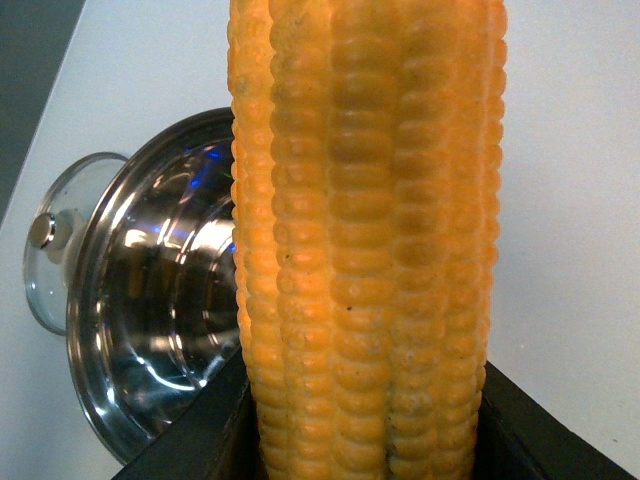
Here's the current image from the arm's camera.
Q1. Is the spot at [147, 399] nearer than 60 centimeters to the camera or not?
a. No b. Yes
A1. b.

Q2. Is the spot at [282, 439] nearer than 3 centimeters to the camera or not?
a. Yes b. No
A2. b.

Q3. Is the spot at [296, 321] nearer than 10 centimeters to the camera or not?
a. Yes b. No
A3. a.

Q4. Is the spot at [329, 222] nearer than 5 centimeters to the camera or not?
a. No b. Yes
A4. a.

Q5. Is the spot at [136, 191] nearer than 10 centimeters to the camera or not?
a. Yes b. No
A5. b.

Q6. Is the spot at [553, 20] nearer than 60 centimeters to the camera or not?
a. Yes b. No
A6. a.

